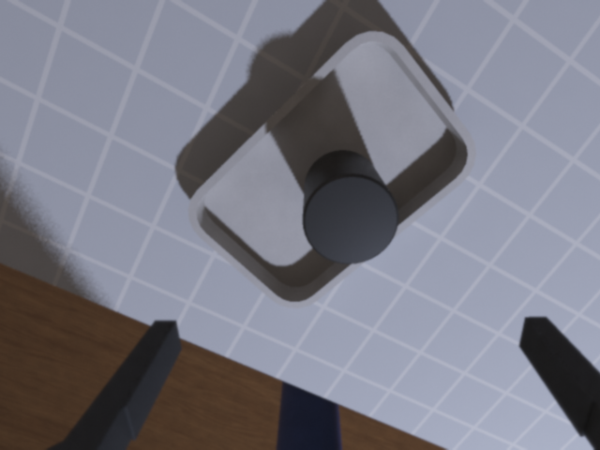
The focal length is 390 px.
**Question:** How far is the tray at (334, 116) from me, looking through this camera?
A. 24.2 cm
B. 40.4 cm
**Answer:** A.

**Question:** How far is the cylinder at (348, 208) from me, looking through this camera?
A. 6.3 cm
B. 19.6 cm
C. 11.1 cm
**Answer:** B.

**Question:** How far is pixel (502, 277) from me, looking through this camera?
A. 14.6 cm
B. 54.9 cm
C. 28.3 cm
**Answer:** C.

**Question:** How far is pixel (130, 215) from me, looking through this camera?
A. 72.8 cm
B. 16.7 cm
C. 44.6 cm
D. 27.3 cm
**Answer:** D.

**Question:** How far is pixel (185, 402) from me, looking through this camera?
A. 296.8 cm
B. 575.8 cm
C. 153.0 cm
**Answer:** C.

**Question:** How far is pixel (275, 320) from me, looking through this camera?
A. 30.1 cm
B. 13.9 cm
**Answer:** A.

